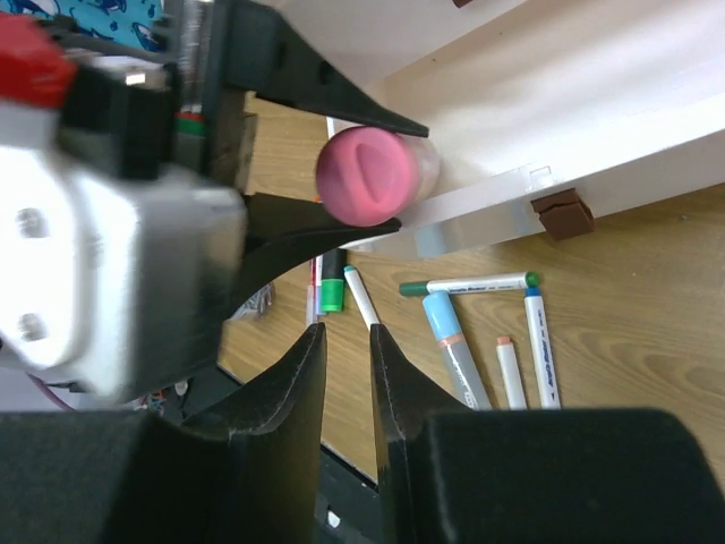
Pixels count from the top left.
### The surface at (675, 203) vs the surface at (212, 460), which is nearer the lens?
The surface at (212, 460)

### Are the camera and the surface at (329, 45) separated by more than 9.9 cm?
Yes

### the depth at the surface at (578, 226)?
Around 21.7 cm

### Depth reading at the surface at (293, 43)?
Around 12.9 cm

### need distance the surface at (521, 170) to the surface at (280, 383)
Around 15.6 cm

### What's the camera's distance to the surface at (521, 170)?
Around 20.1 cm

### what is distance of the surface at (280, 383) to the camera
Around 9.3 cm

